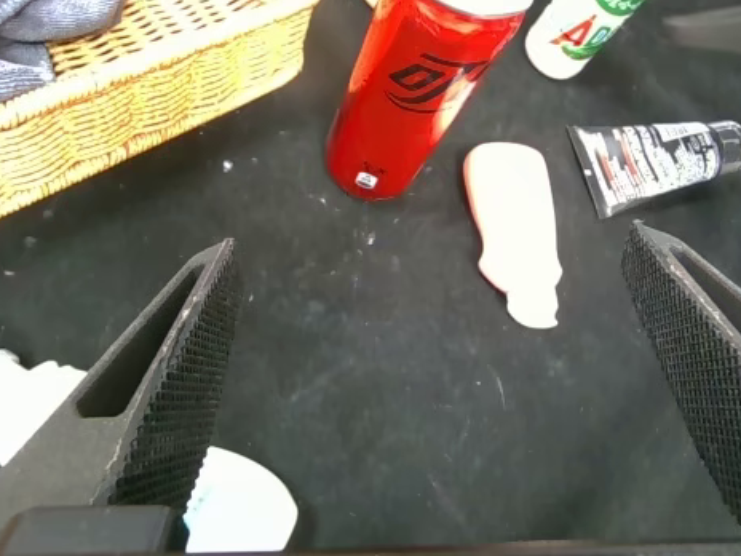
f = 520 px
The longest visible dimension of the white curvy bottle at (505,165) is 4.6 inches.
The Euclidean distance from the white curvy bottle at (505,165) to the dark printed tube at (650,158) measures 5.2 inches.
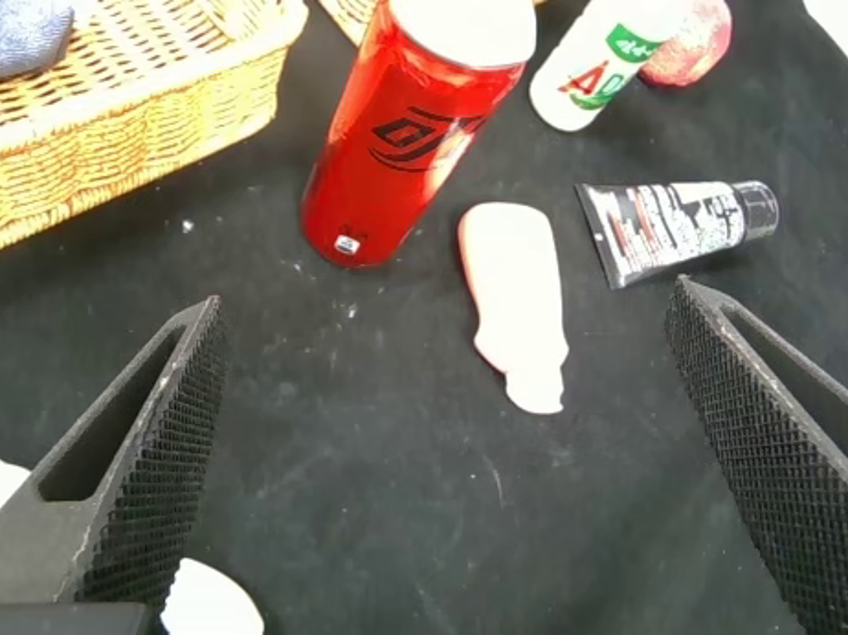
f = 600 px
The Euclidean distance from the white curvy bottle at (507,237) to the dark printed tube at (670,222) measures 5.2 inches.
